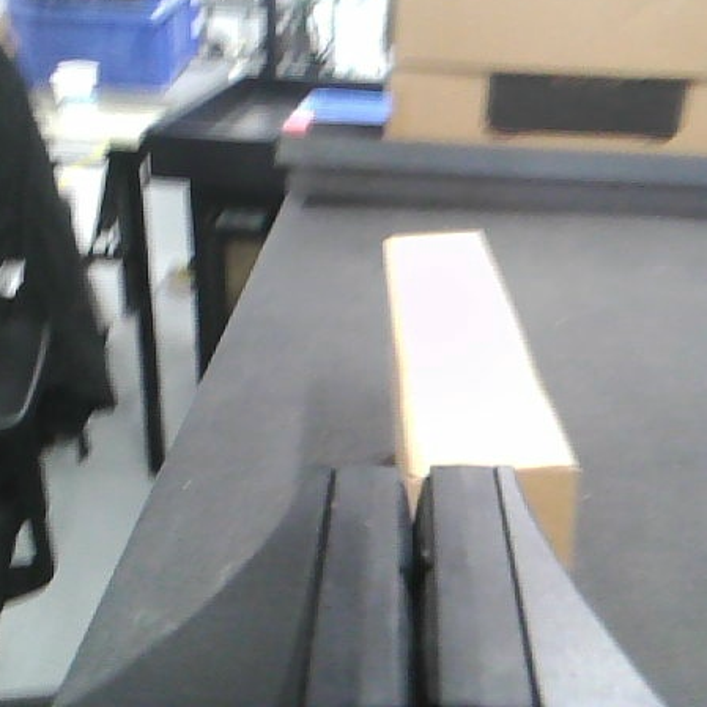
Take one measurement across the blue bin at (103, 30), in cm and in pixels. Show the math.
True span ≈ 16.3 cm
Edges: (103, 0), (103, 84)
Span in pixels = 84 - 0 = 84 px
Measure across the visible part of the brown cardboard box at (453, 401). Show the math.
True span ≈ 5.8 cm
Edges: (397, 405), (546, 395)
Span in pixels = sqrt((546 - 397)^2 + (405 - 395)^2) = 149 px
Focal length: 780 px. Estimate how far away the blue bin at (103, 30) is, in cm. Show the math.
Depth = focal length * true span / span in pixels = 780 * 16.3 / 84 = 151.4 cm
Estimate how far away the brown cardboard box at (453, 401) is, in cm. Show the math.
Depth = focal length * true span / span in pixels = 780 * 5.8 / 149 = 30.4 cm
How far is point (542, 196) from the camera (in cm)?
97.7
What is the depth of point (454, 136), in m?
0.968
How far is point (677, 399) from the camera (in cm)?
59.6
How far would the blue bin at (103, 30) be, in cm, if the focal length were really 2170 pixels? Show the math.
Depth = focal length * true span / span in pixels = 2170 * 16.3 / 84 = 421.1 cm
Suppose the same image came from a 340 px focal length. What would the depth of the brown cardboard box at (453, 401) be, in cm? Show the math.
Depth = focal length * true span / span in pixels = 340 * 5.8 / 149 = 13.2 cm
